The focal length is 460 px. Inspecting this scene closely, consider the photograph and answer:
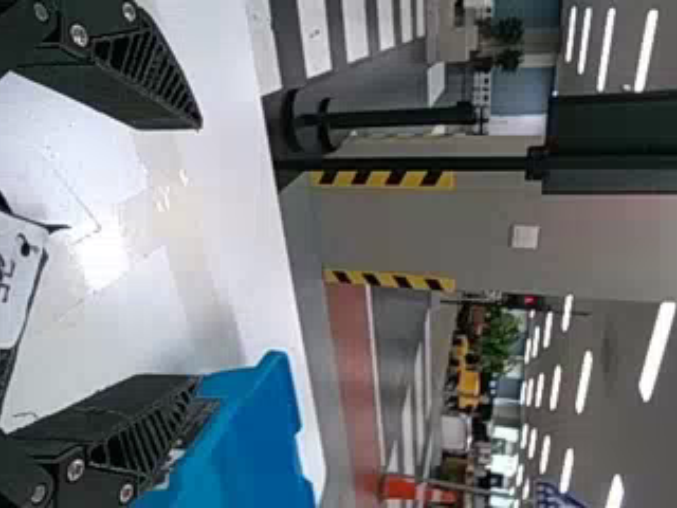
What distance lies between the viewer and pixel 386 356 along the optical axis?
463.2cm

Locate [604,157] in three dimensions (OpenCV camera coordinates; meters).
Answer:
(0.836, -0.304, 1.386)

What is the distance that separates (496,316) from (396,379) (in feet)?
12.499

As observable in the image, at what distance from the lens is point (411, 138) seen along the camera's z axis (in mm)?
2927

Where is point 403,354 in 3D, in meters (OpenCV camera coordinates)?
(0.764, 1.180, 5.342)

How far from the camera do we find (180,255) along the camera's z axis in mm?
429

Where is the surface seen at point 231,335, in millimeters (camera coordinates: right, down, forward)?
(-116, 90, 510)

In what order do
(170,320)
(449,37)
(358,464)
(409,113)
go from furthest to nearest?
(449,37)
(358,464)
(409,113)
(170,320)

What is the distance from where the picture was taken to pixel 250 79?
1.690 ft

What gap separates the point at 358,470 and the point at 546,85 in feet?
39.099

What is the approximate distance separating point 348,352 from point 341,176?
1497 millimetres

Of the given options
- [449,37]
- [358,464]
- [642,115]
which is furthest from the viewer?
[449,37]

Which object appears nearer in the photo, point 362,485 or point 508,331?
point 362,485

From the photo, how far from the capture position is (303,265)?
8.637 ft

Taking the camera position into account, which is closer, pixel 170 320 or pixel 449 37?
pixel 170 320

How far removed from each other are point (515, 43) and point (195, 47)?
13.925 m

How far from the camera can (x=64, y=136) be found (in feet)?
1.020

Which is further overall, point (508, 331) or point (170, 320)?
point (508, 331)

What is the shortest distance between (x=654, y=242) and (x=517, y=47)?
39.472 feet

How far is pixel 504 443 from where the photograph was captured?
27.953 ft

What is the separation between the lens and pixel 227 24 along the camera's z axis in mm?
473

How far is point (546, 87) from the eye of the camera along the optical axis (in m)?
12.275

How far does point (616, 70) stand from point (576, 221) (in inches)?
223.67
